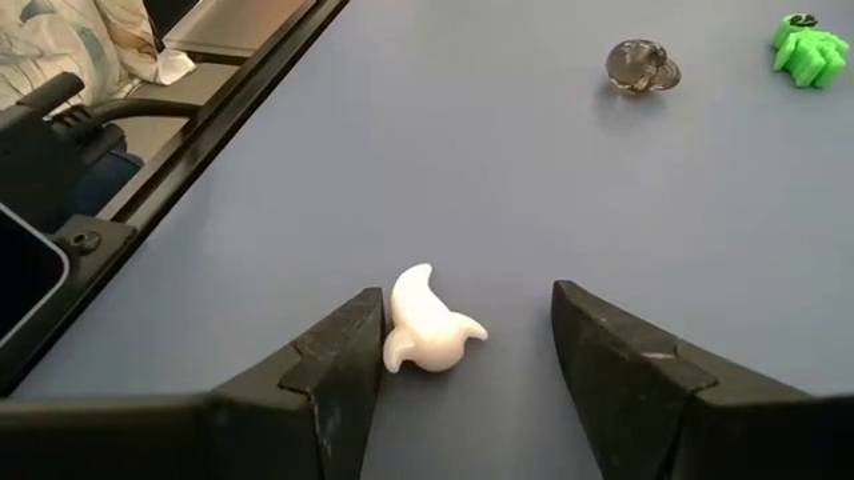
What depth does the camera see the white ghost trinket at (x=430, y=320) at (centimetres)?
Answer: 10.2
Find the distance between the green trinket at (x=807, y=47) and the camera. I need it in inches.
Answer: 6.2
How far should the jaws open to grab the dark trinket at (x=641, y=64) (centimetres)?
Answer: 2.5
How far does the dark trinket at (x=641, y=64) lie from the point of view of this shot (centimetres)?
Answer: 15.5
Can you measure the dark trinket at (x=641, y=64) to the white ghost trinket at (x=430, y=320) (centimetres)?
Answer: 12.4
